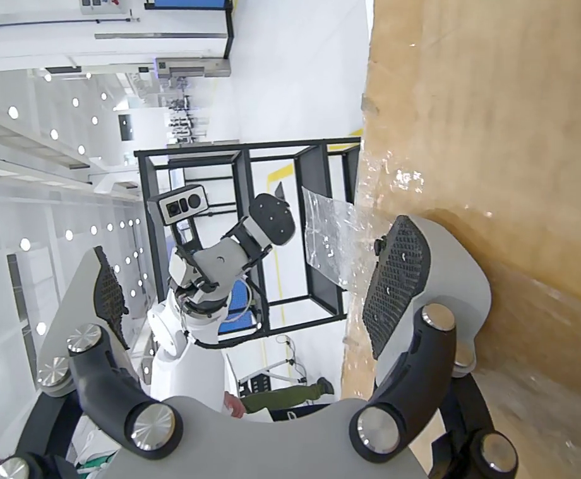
1. How far does the spot at pixel (163, 21) lie from the point of view of this shot? A rough figure will do.
11 feet
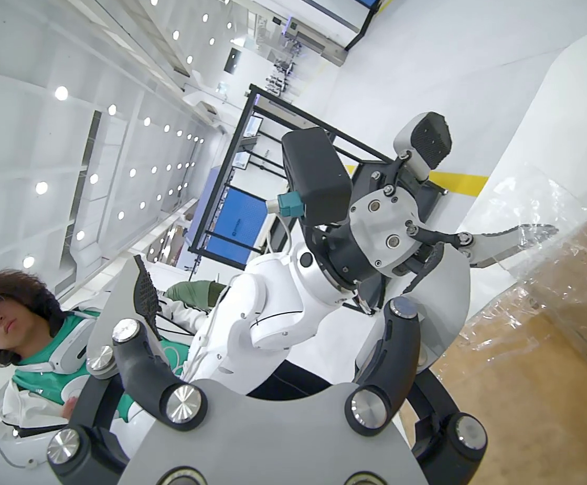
2. How far does the spot at pixel (476, 30) lie from the point of view of this shot? A rough figure will do.
5 feet
